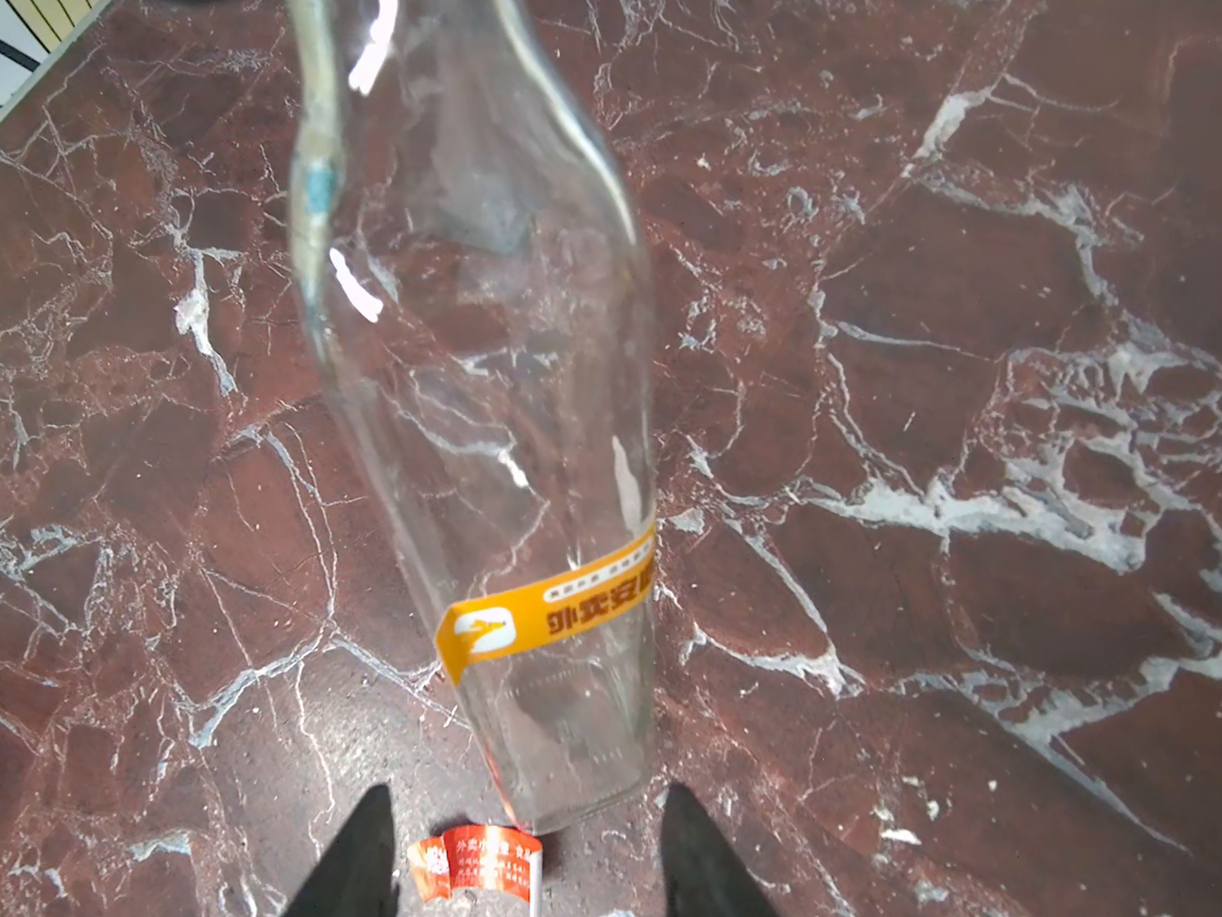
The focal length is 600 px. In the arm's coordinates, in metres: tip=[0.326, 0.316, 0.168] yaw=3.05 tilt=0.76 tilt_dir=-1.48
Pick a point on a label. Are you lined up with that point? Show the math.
Label: pixel (476, 858)
Where the gripper would land, going straight down: (589, 723)
Gap right in the picture ≈ -0.046 m
Gap up in the picture ≈ -0.048 m
Picture right, in the arm's axes = (cos(yaw), sin(yaw)) = (cos(3.05), sin(3.05)) = (-0.996, 0.091)
Picture up, in the arm's axes = (-sin(yaw), cos(yaw)) = (-0.091, -0.996)
Move = gap right × picture right + gap up × picture up = -0.046 × (-0.996, 0.091) + (-0.048) × (-0.091, -0.996) = (0.050, 0.044) m
Target = tip + move = (0.326, 0.316) + (0.050, 0.044) = (0.376, 0.360) m
Length of the move = √(0.050² + 0.044²) = 0.067 m
Lined up (within 0.02 m)? 0.067 ≥ 0.02, so no
